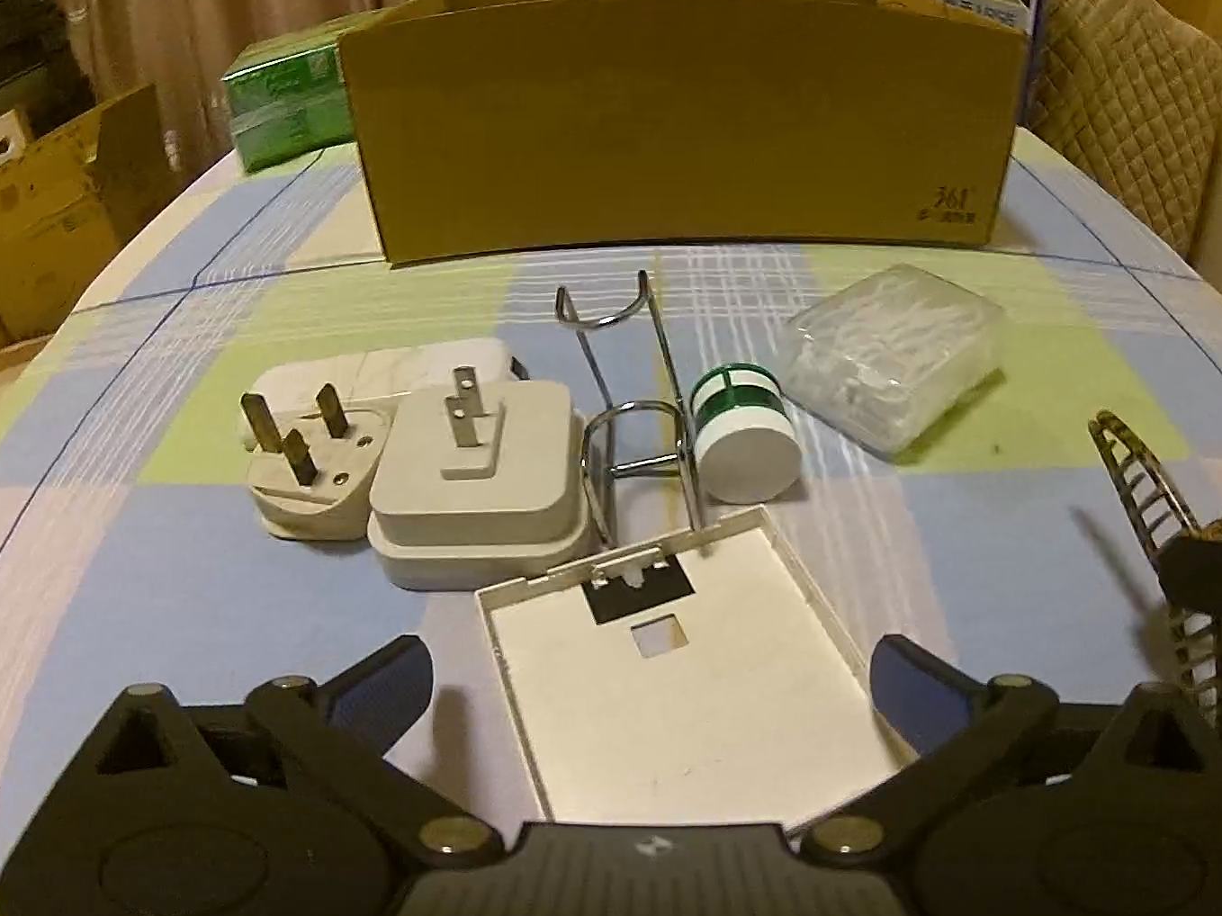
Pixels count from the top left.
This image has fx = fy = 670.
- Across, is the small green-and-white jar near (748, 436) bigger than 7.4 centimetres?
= No
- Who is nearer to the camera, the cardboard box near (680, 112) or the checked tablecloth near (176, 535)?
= checked tablecloth
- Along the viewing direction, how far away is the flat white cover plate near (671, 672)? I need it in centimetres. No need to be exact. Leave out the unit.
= 17
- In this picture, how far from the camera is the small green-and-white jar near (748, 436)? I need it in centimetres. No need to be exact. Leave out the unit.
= 19
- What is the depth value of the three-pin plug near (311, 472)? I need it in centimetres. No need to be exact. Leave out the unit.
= 19
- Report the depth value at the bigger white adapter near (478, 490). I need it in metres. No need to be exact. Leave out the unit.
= 0.17
